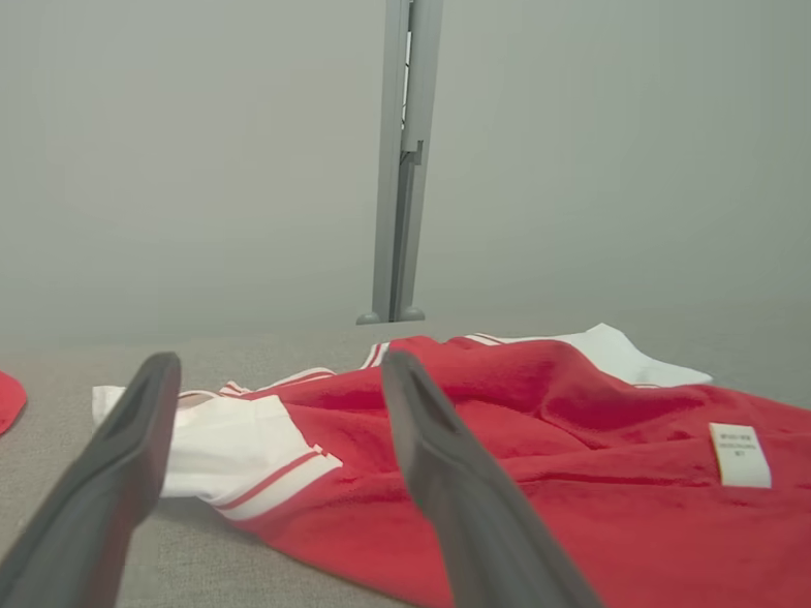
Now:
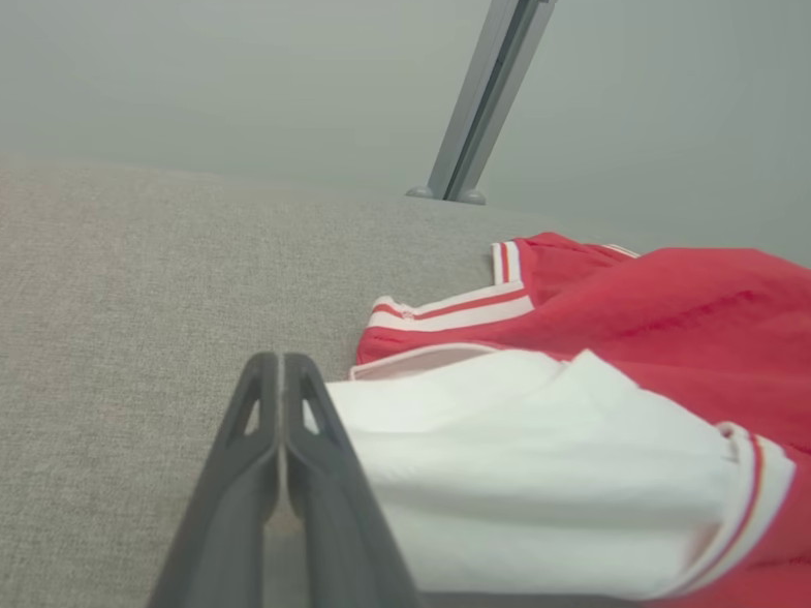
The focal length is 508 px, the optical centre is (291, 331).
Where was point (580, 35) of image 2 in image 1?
[454, 181]
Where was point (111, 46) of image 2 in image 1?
[102, 259]
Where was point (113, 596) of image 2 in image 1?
[136, 599]
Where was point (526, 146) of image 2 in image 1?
[442, 266]
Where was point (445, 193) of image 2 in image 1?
[390, 314]
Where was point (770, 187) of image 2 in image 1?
[655, 253]
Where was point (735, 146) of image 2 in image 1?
[610, 229]
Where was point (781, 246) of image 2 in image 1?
[689, 296]
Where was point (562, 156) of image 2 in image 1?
[474, 267]
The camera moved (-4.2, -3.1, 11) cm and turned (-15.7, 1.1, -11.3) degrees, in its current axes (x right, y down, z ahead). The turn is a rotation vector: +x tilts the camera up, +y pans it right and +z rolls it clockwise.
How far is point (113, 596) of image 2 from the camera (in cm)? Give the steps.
In image 1: (136, 599)
Lens distortion: small
Corrected for the turn = (136, 599) rotated by (15.7, -1.1, 11.3) degrees = (107, 410)
Shift in y = 410 - 596 = -186 px
Pixels from centre = 410 - 331 = 79 px
Depth = (focal length * move down - pixels from centre * move ahead) / shift = (508 * (-3.1) - 79 * 11) / (-186) = (-1574.8 - 869) / (-186) = -2443.8 / (-186) = 13.1 cm
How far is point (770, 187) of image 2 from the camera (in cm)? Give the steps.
In image 1: (655, 253)
Lens distortion: too large to triangulate
Depth ≈ 67.4 cm
